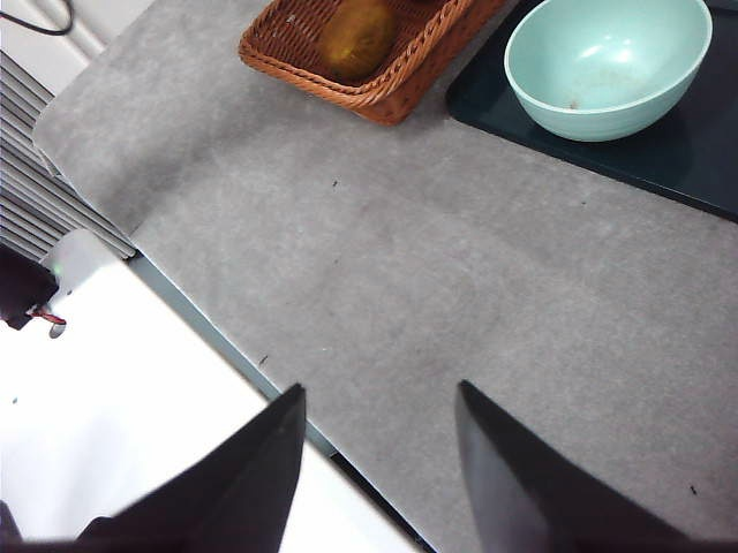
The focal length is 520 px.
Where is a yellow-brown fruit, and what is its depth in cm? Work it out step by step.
Pixel: (355, 38)
Edge pixels: (318, 40), (393, 40)
Apparent size = 393 - 318 = 75 px
Actual size ≈ 6.5 cm
Depth = focal length × actual size / apparent size = 520 × 6.5 / 75 = 45.1 cm
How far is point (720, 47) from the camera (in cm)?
36.4
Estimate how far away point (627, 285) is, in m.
0.31
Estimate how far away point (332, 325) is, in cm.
37.3
